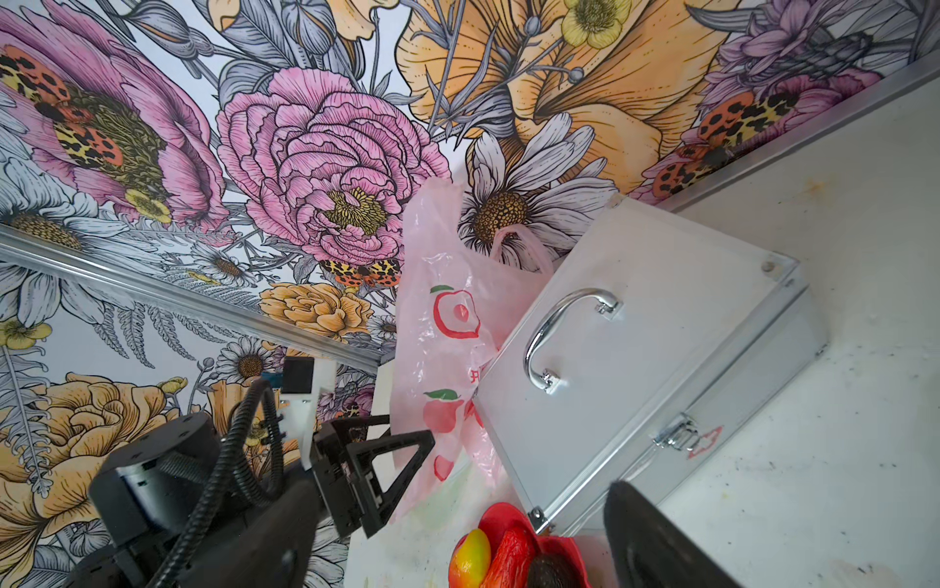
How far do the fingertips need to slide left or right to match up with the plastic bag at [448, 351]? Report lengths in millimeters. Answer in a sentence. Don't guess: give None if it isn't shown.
The lateral shift required before the jaws line up with the plastic bag at [448, 351] is 18mm to the left.
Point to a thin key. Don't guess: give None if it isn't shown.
None
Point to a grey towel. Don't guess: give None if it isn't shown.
None
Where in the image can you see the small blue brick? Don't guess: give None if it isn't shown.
None
